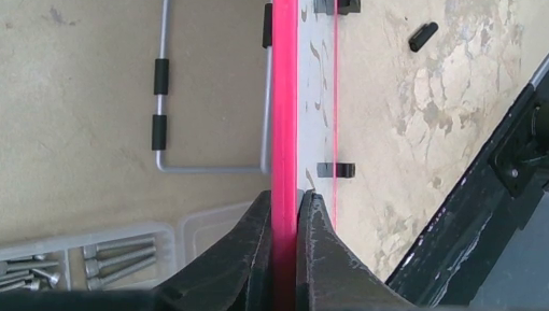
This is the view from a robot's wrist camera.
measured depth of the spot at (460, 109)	50.7 centimeters
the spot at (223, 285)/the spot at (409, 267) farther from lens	the spot at (409, 267)
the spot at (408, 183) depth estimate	47.6 centimeters
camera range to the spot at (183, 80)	35.8 centimeters
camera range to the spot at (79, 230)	33.2 centimeters
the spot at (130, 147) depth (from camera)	34.4 centimeters
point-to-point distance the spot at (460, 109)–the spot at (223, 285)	48.6 centimeters
